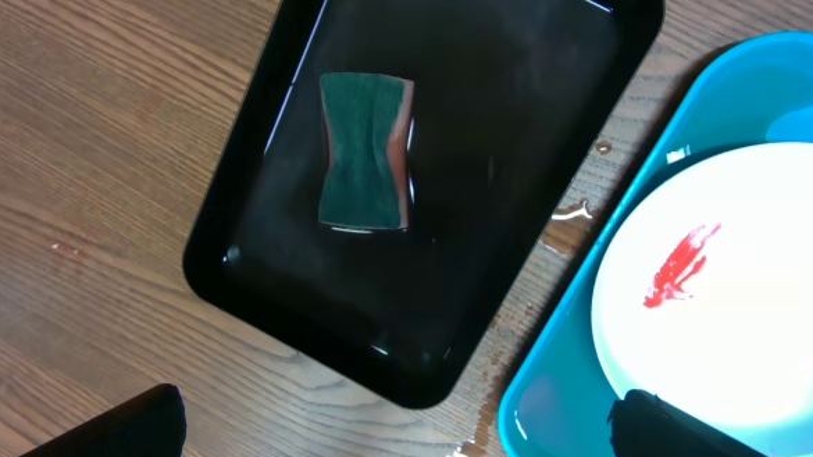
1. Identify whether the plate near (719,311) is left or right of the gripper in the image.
Hmm, right.
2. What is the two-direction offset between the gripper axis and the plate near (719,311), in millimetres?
Aligning the claw with the plate near (719,311) in the tool frame takes 196 millimetres to the right and 82 millimetres down.
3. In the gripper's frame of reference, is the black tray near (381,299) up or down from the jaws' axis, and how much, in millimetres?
The TCP, moving up or down in the tool frame to center on the black tray near (381,299), needs to go 92 millimetres down.
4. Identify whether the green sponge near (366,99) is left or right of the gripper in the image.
Hmm, left.
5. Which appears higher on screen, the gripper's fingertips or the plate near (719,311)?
The plate near (719,311) is higher in the image.
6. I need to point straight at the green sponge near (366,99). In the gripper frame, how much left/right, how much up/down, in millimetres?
The gripper should go 20 millimetres to the left and 37 millimetres up.
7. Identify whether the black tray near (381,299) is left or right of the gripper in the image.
Hmm, left.
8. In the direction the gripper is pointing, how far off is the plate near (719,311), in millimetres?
Around 160 millimetres to go.
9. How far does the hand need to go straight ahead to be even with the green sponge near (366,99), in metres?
Close to 0.201 metres.
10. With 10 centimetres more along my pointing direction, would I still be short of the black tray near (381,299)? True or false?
true
